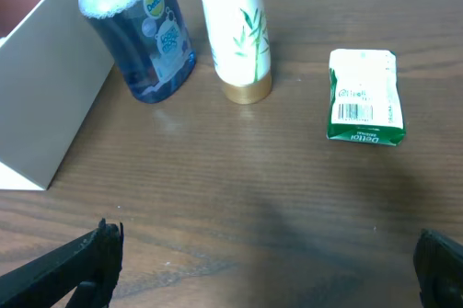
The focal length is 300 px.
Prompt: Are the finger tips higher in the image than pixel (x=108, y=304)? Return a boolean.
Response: True

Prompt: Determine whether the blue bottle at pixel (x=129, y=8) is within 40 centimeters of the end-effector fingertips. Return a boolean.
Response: True

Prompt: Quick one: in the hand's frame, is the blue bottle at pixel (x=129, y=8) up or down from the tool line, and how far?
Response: 7.0 centimeters up

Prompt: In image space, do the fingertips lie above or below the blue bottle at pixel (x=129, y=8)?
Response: Below

